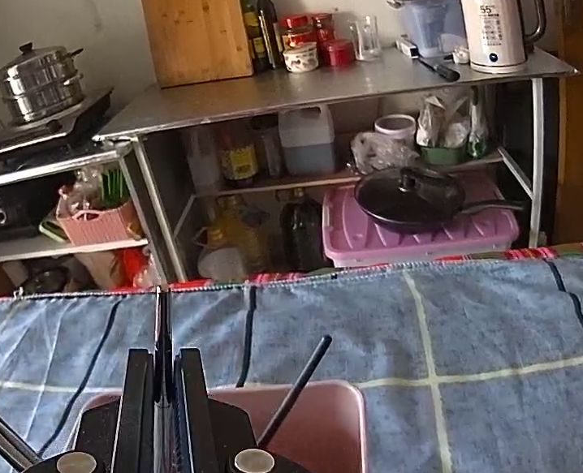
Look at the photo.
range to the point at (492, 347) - 0.421m
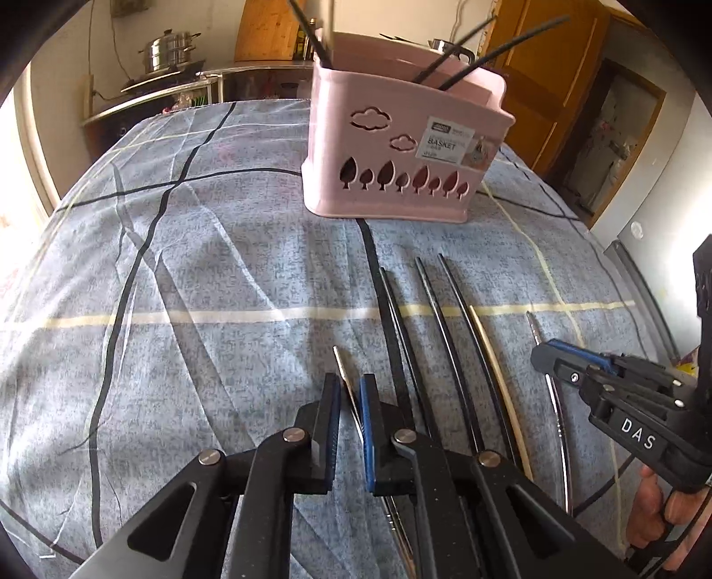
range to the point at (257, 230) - 0.172m
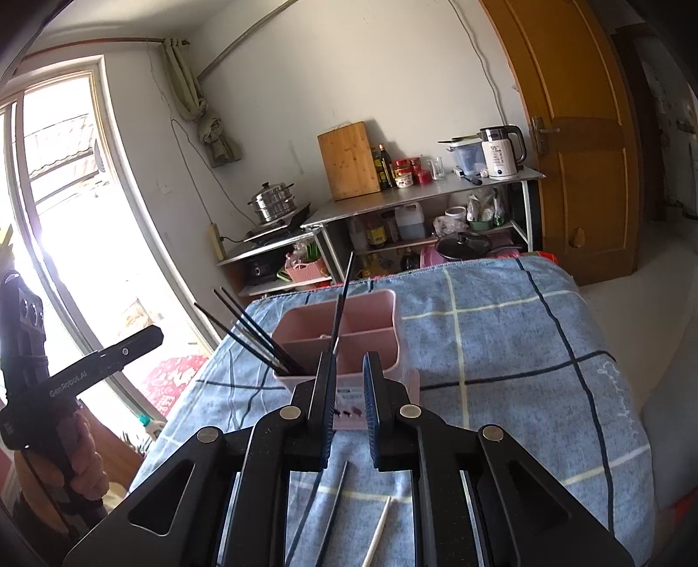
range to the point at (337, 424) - 0.323m
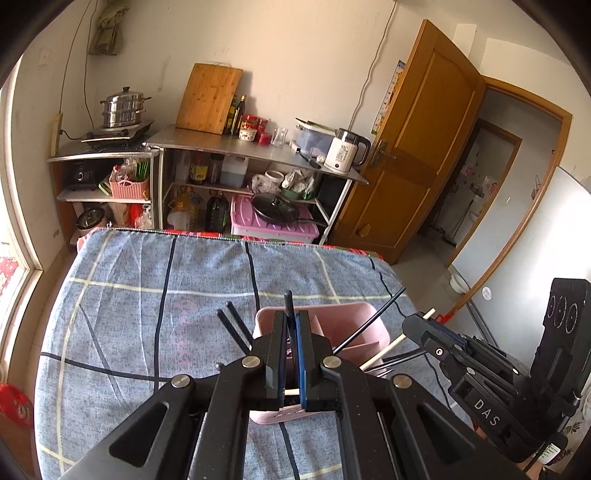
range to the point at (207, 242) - 0.461m
